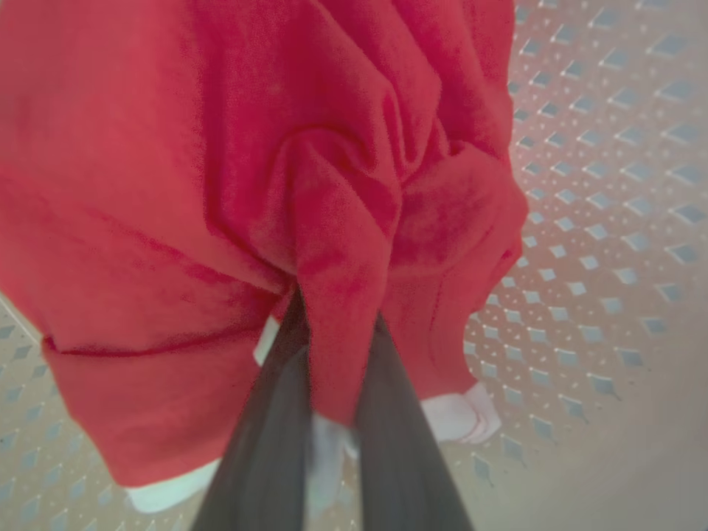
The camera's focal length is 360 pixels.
The estimated depth of the spot at pixel (x=92, y=495) from the camera is 0.15 m.
The distance from the camera to the spot at pixel (x=561, y=137) is 0.16 m.
In camera coordinates, the spot at pixel (x=2, y=314) has a depth of 0.16 m.
The spot at pixel (x=2, y=485) sits 0.13 m from the camera.
The camera sees the spot at pixel (x=9, y=319) at a depth of 0.16 m.
From where the picture was taken, the spot at pixel (x=51, y=481) is about 0.15 m away.
